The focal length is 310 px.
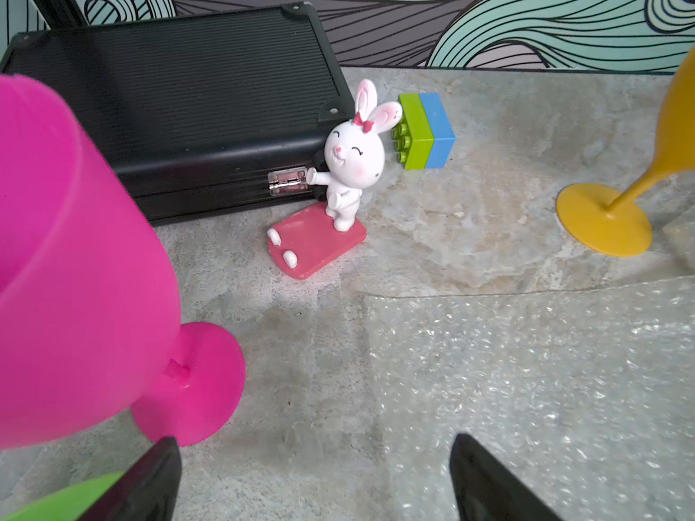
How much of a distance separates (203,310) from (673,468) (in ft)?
0.999

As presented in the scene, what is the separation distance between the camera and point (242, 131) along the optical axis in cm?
22.5

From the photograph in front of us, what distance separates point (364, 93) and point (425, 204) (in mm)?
119

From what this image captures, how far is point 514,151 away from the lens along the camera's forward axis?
0.326 metres

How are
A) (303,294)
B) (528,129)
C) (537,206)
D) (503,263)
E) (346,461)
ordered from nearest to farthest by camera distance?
(346,461) → (303,294) → (503,263) → (537,206) → (528,129)

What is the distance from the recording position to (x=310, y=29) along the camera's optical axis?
11.68 inches

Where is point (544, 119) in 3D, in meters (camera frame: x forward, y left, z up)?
(0.354, -0.205, 0.139)

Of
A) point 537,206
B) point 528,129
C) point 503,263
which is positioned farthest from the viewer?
point 528,129

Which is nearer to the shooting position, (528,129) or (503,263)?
(503,263)

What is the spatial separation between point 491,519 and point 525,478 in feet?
0.456

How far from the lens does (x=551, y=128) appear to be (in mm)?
347

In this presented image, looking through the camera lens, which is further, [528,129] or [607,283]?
[528,129]

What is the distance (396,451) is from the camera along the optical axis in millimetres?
184

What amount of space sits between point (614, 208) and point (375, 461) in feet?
0.900

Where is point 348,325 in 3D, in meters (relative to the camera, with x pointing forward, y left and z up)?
(0.220, 0.001, -0.044)

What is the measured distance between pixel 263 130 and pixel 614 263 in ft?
0.952

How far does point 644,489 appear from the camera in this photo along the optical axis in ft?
0.617

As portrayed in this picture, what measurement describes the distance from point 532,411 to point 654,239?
0.186 meters

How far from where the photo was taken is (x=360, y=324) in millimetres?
221

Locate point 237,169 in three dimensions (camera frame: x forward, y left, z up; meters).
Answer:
(0.220, 0.082, 0.062)

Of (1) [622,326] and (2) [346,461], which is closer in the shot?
(2) [346,461]

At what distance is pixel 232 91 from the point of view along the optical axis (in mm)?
246

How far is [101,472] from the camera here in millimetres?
162
